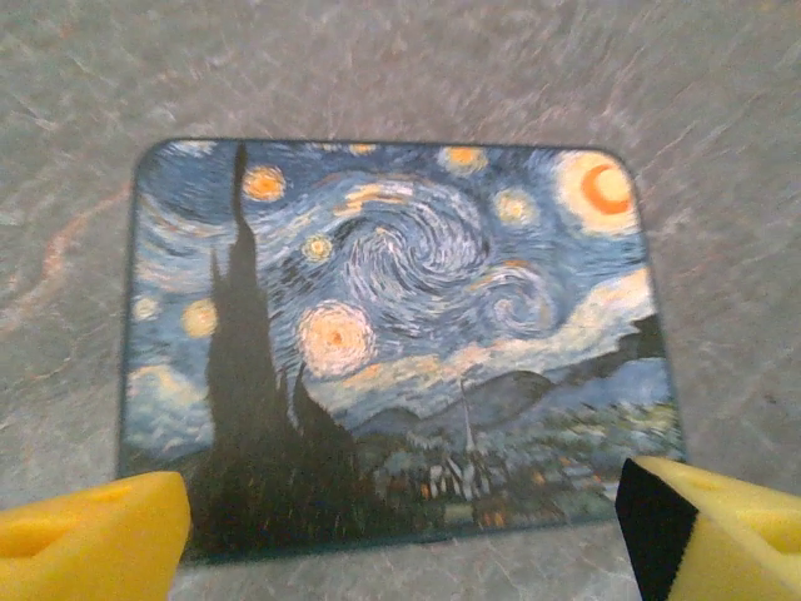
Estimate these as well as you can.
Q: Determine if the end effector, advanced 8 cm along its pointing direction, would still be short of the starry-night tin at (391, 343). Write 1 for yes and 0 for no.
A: 0
